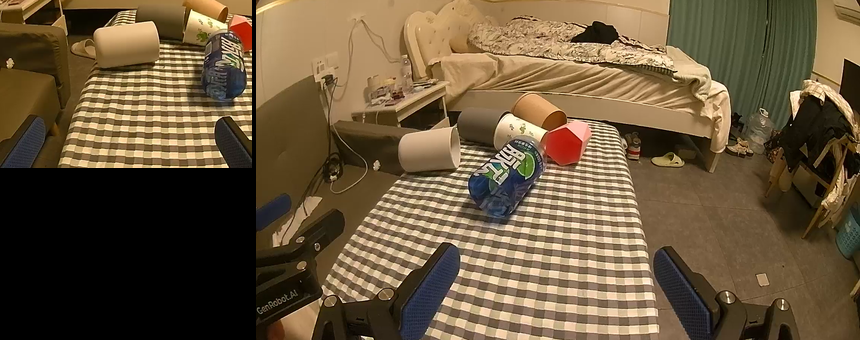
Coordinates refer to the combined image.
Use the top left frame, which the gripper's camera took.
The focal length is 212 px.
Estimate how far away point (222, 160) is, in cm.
20.5
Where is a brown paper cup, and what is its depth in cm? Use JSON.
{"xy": [206, 5], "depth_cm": 43.1}
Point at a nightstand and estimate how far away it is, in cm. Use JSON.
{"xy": [20, 1], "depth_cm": 88.8}
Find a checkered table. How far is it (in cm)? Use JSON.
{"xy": [154, 166], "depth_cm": 20.6}
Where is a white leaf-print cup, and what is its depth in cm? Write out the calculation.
Pixel: (201, 28)
Endpoints: (202, 46), (206, 16)
Span in the image = √((206 - 202)² + (46 - 16)²) = 30 px
Physical span ≈ 5.8 cm
Depth = focal length · physical span / span in the image = 212 · 5.8 / 30 = 41.0 cm
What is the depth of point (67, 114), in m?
0.881
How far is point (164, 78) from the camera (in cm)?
33.5
